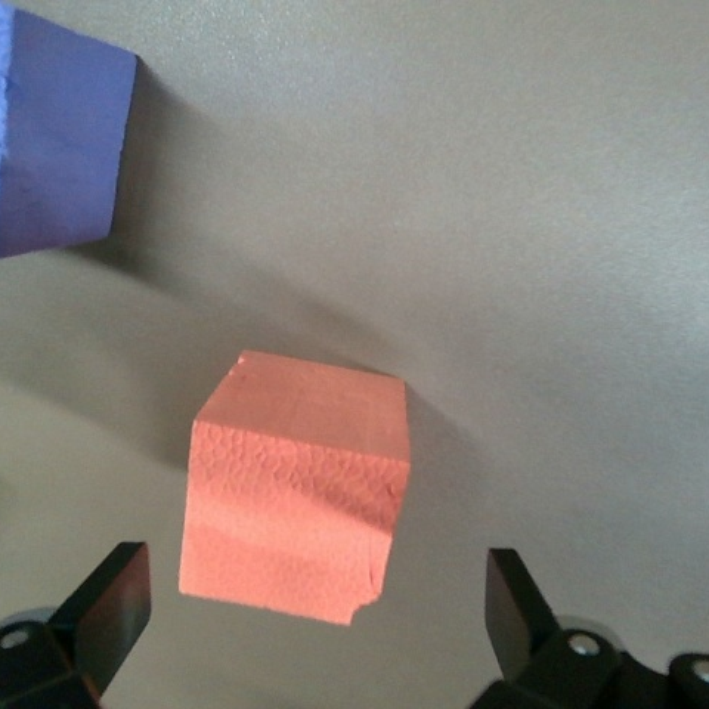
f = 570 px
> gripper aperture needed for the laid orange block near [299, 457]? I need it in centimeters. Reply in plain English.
The laid orange block near [299, 457] has a width of 6 centimeters.
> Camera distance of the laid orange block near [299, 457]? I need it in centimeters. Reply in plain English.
The laid orange block near [299, 457] has a depth from the camera of 15 centimeters.
